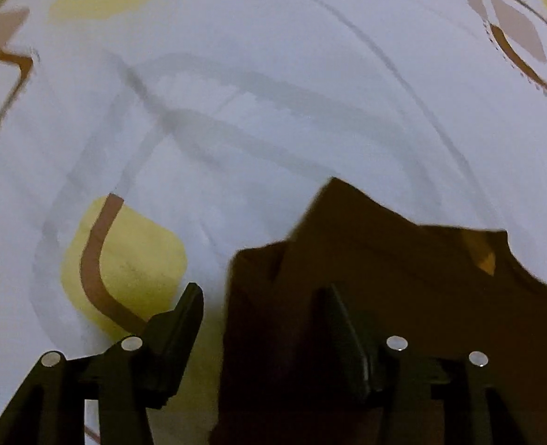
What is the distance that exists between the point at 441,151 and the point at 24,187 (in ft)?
0.990

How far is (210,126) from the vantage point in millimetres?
165

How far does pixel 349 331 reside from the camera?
0.288ft

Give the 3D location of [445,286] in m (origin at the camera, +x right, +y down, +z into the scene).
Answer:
(0.097, 0.037, 0.140)

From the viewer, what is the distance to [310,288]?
0.140 meters

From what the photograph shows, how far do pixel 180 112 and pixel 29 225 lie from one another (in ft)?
0.457

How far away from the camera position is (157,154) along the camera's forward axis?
162mm

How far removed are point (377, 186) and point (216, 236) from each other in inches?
3.71

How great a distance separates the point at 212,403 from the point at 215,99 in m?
0.180

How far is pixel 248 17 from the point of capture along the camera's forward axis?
0.186 metres

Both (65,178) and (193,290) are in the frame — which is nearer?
(193,290)

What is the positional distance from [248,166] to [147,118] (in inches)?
3.08

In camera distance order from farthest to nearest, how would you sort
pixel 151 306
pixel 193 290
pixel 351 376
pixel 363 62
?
pixel 363 62
pixel 151 306
pixel 193 290
pixel 351 376

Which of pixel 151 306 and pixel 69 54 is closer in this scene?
pixel 151 306

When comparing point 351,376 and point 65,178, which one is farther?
point 65,178

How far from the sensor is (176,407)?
0.130 m

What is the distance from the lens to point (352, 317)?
0.304 ft

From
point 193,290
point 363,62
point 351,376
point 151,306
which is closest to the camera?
point 351,376

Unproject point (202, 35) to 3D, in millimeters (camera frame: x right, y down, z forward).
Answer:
(-54, -143, 182)

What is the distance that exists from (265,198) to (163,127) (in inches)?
3.19

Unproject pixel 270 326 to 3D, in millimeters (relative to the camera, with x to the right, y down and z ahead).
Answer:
(-1, 52, 136)

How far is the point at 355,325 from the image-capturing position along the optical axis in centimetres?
8.8

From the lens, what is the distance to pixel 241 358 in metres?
0.136
